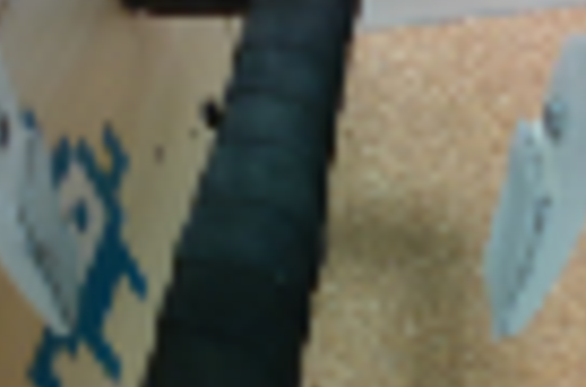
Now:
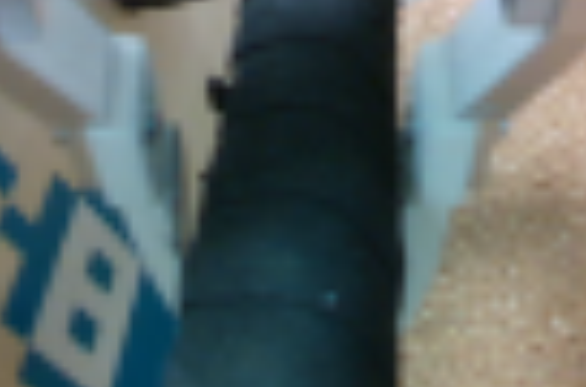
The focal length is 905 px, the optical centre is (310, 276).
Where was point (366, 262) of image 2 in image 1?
[301, 254]
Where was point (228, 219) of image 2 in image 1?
[216, 208]
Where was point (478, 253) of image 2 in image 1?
[357, 261]
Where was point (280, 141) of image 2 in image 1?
[257, 164]
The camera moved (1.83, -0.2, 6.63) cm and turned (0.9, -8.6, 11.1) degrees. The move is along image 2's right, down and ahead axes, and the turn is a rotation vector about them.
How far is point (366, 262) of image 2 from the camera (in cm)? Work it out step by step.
Same point in image 1: (301, 254)
Lens distortion: small
Without the rotation = (301, 254) rotated by (-0.9, 8.6, -11.1) degrees = (434, 257)
Shift in x = 434 − 366 = 68 px
Pixels from centre = 434 − 310 = 124 px
Depth = (focal length × move right − pixels from centre × move ahead) ÷ shift = (905 × 1.83 − 124 × 6.63) ÷ 68 = (1656.15 − 822.12) ÷ 68 = 834.03 ÷ 68 = 12.3 cm
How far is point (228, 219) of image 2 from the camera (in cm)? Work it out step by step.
Same point in image 1: (216, 208)
Lens distortion: small
Without the rotation = (216, 208) rotated by (-0.9, 8.6, -11.1) degrees = (341, 229)
Shift in x = 341 − 228 = 113 px
Pixels from centre = 341 − 310 = 31 px
Depth = (focal length × move right − pixels from centre × move ahead) ÷ shift = (905 × 1.83 − 31 × 6.63) ÷ 113 = (1656.15 − 205.53) ÷ 113 = 1450.62 ÷ 113 = 12.8 cm
